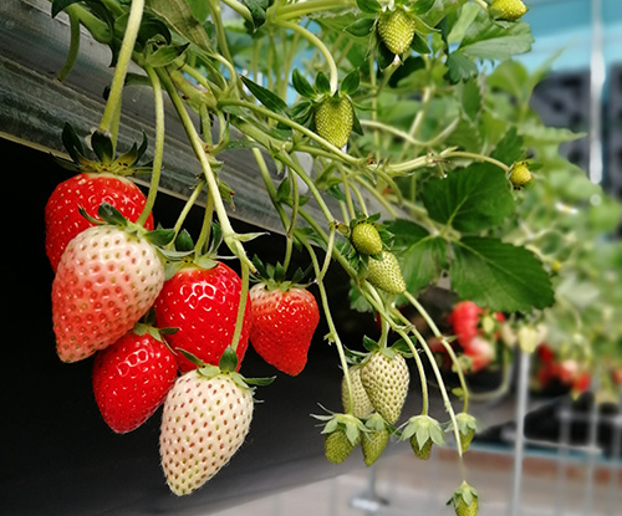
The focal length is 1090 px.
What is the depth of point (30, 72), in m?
0.342
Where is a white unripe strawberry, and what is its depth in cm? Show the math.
Location: (202, 428)
Opposite edges: (174, 492), (225, 373)
Size in the image = √((225 - 174)² + (492 - 373)²) = 129 px
Real size ≈ 4.0 cm
Distance = focal length × real size / size in the image = 1090 × 4.0 / 129 = 33.8 cm
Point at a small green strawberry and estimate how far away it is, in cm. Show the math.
Location: (386, 382)
Opposite edges: (381, 350), (392, 423)
Size in the image = √((392 - 381)² + (423 - 350)²) = 74 px
Real size ≈ 2.9 cm
Distance = focal length × real size / size in the image = 1090 × 2.9 / 74 = 42.7 cm
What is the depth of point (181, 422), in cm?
33.7
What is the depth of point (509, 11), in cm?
44.2
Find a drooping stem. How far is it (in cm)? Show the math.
Location: (208, 173)
Opposite edges: (163, 71), (253, 270)
Size in the image = √((253 - 163)² + (270 - 71)²) = 218 px
Real size ≈ 6.8 cm
Distance = focal length × real size / size in the image = 1090 × 6.8 / 218 = 34.0 cm
